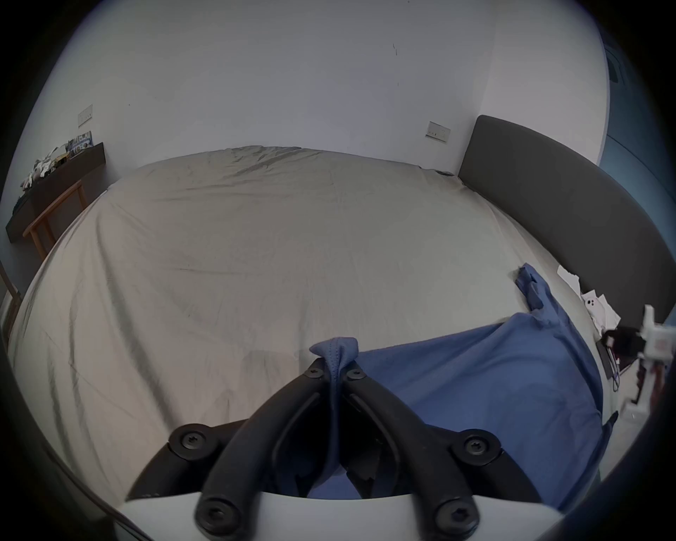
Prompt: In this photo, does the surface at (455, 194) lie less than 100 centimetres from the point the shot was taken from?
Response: yes

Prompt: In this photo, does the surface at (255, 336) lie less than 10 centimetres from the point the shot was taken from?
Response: no

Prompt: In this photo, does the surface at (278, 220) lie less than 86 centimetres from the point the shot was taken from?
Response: yes

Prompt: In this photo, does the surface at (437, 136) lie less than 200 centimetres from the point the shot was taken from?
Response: yes

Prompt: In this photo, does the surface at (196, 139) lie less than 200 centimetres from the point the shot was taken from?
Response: yes

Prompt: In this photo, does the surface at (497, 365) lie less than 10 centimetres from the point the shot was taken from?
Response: no

